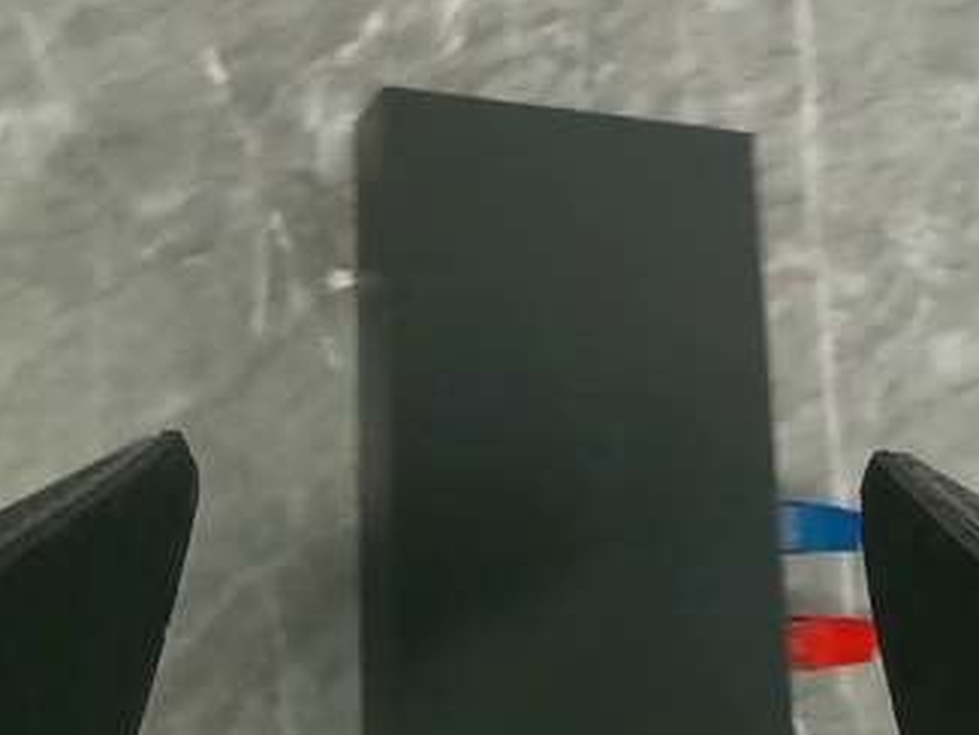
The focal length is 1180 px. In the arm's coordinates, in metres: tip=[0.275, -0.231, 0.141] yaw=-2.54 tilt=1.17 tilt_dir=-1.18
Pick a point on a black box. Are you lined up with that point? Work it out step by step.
Black box: at (570, 567)
Where the gripper would land, going straight down: (290, 532)
Offset right in the picture ~ 0.057 m
Offset up in the picture ~ -0.007 m
Picture right, in the arm's axes = (cos(yaw), sin(yaw)) = (cos(-2.54), sin(-2.54)) = (-0.824, -0.566)
Picture up, in the arm's axes = (-sin(yaw), cos(yaw)) = (0.566, -0.824)
Move = offset right * picture right + offset up * picture up = 0.057 * (-0.824, -0.566) + (-0.007) * (0.566, -0.824) = (-0.051, -0.026) m
Target = tip + move = (0.275, -0.231) + (-0.051, -0.026) = (0.224, -0.257) m
Distance to move = sqrt((-0.051)**2 + (-0.026)**2) = 0.057 m
Lined up (within 0.02 m)? 0.057 >= 0.02, so no
